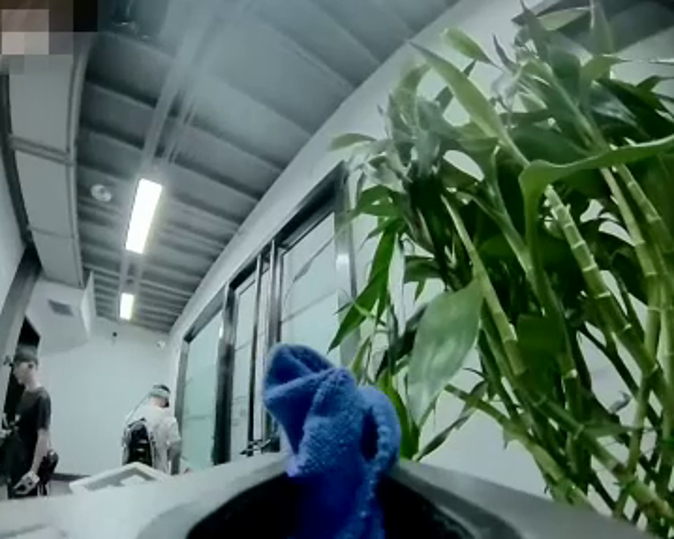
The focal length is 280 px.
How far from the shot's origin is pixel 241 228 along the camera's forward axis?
3103 mm

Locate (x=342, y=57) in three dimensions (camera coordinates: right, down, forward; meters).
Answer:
(0.032, -1.474, 1.783)

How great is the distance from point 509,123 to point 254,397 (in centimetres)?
185.8

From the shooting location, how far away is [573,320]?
1.307 ft

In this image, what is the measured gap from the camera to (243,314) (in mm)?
2395

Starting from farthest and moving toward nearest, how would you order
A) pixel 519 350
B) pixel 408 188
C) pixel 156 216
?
pixel 156 216, pixel 408 188, pixel 519 350

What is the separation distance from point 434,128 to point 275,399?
1.143ft

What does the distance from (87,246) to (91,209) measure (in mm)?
855

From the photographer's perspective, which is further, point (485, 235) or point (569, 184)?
point (485, 235)

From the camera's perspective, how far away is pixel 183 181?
2585 mm

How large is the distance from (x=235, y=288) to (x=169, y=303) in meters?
2.599

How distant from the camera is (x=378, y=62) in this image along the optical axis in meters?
1.812

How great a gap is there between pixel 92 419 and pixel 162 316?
214.0cm

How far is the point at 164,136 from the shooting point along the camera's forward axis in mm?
2136

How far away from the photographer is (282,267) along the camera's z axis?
2039 millimetres

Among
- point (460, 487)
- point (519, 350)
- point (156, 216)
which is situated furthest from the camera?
point (156, 216)

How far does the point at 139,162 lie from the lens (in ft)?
7.618

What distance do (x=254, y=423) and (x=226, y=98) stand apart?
2325 millimetres

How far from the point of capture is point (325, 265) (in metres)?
1.584

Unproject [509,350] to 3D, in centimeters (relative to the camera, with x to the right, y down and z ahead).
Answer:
(16.3, 7.2, 23.4)

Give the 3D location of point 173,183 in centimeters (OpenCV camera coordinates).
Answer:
(-158.9, -88.5, 258.0)

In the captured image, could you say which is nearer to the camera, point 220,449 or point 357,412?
point 357,412

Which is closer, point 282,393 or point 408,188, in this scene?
point 282,393
